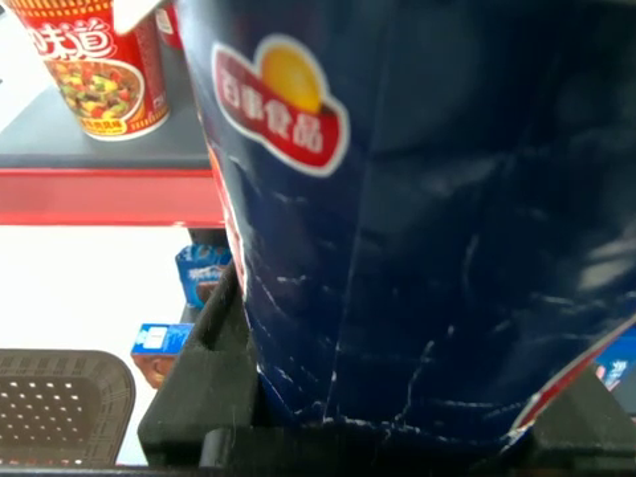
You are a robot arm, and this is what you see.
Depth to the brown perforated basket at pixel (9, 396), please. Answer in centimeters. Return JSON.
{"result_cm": 25.8}
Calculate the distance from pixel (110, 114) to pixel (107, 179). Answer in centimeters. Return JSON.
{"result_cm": 4.3}
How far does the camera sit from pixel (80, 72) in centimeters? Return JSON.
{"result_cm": 27.1}
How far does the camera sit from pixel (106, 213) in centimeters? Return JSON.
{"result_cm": 30.1}
